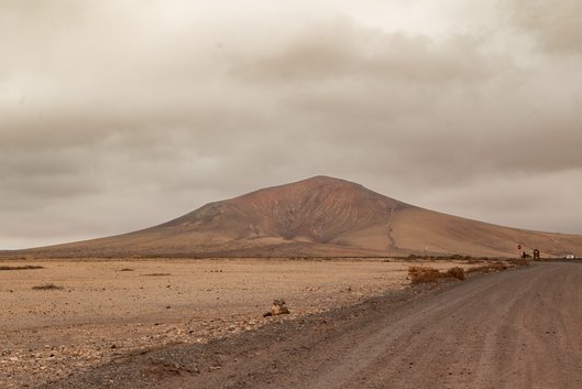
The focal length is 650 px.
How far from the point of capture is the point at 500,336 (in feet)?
50.6

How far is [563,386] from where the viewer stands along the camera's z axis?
32.6 feet

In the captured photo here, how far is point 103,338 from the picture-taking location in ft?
57.0

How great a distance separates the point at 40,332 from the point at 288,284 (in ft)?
85.7

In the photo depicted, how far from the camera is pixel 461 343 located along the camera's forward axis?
1442 cm

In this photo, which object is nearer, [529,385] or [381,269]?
[529,385]

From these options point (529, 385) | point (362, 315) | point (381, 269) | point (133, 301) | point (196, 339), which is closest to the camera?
point (529, 385)

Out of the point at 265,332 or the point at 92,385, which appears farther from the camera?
the point at 265,332

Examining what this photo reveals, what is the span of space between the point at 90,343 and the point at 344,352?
6910 mm

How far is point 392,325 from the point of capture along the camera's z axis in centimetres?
1794

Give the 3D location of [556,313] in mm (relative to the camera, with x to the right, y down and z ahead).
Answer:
(8669, 3891, 20803)

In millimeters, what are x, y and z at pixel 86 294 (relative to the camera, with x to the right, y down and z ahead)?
(-11147, 5471, 35637)

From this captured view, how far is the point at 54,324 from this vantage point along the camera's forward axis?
70.7 feet

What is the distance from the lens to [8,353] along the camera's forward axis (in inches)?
602

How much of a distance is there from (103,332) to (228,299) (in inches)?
506

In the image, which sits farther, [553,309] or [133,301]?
[133,301]

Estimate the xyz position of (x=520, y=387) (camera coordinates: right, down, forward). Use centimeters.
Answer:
(356, 298, 986)

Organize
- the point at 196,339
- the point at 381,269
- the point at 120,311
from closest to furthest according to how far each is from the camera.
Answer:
the point at 196,339, the point at 120,311, the point at 381,269

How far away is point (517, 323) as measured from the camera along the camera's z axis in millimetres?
18027

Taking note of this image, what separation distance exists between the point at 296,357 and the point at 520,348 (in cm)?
482

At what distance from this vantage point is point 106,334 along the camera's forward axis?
18.5m

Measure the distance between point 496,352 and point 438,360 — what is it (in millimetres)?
1679

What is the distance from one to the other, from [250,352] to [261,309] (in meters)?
11.9
